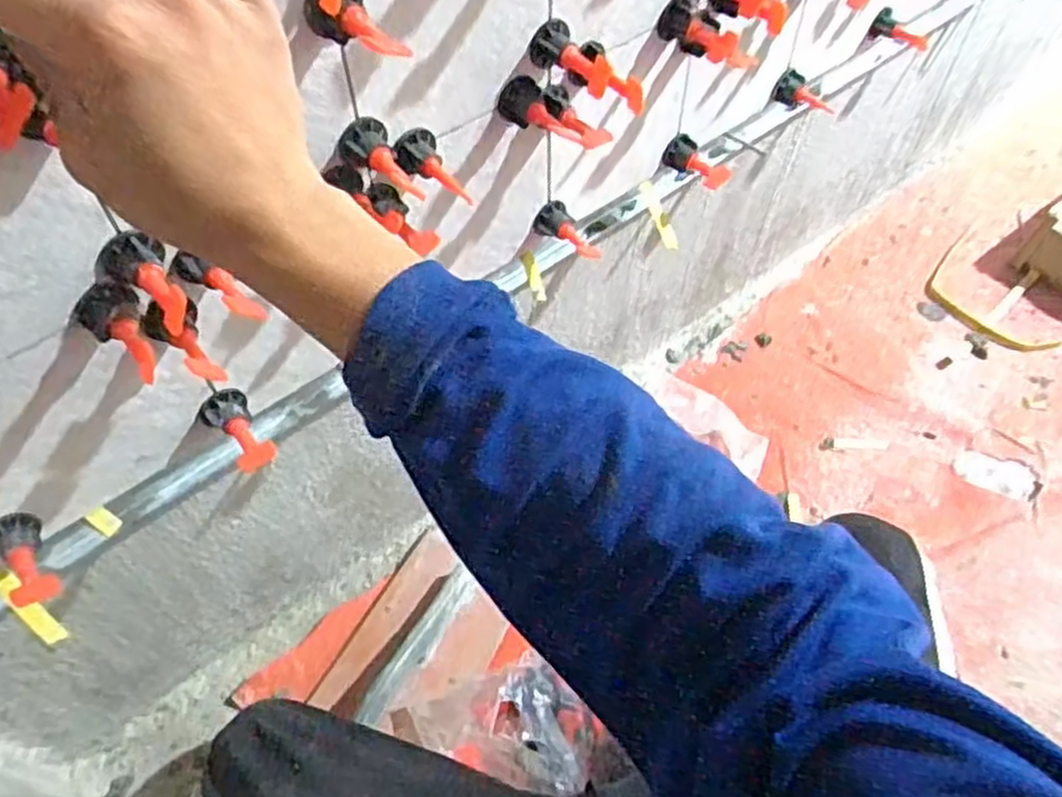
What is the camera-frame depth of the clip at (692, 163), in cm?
70.8
